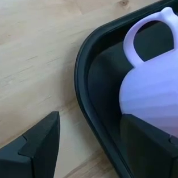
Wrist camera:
- Does the gap between the lens and the spot at (x=173, y=100) exceed 200 mm? (Y/N)
= N
- Does the gap between the lens and the spot at (x=70, y=4) exceed 400 mm? (Y/N)
= N
- Does the gap between the lens and the spot at (x=16, y=125) exceed 76 mm? (Y/N)
= Y
- Does the gap between the lens and the spot at (x=61, y=65) exceed 130 mm? (Y/N)
= Y
- Does the gap between the lens and the spot at (x=41, y=128) exceed 55 mm? (Y/N)
= Y
